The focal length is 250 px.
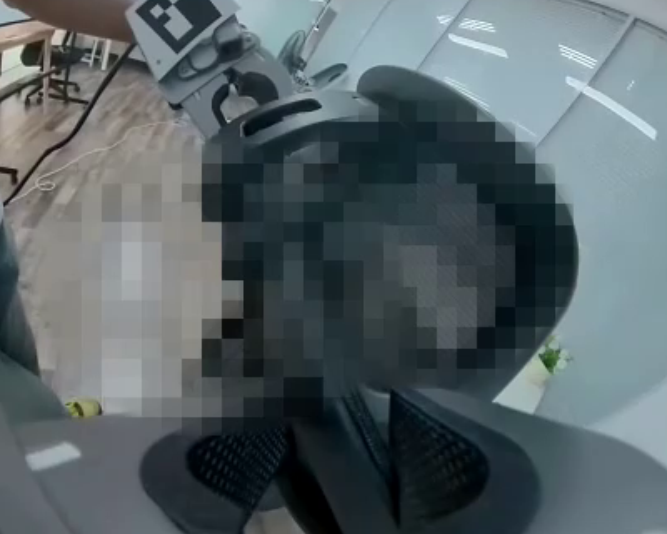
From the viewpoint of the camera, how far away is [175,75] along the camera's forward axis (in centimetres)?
18.5

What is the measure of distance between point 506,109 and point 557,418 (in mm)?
1414

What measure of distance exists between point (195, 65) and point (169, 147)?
2.160 metres

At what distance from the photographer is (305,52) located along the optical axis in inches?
112.39

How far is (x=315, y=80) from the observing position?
2.096 metres

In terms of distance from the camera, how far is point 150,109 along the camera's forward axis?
2009 mm

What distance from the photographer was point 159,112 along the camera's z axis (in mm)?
2051

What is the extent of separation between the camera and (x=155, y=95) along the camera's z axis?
2250 millimetres

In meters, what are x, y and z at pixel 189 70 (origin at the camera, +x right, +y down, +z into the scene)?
(-0.138, -0.185, 0.186)

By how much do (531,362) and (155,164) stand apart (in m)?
2.421

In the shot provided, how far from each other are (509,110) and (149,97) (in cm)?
334.4

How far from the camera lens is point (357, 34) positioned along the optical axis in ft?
6.588

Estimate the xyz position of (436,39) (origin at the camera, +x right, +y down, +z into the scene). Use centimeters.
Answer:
(68.9, -155.7, 129.4)

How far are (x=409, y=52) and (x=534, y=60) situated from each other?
959mm

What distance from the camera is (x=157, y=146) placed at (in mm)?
1706

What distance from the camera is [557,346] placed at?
2.209 ft

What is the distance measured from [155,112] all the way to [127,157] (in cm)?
102.0

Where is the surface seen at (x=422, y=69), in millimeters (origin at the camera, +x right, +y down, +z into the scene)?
(595, -1339, 1391)
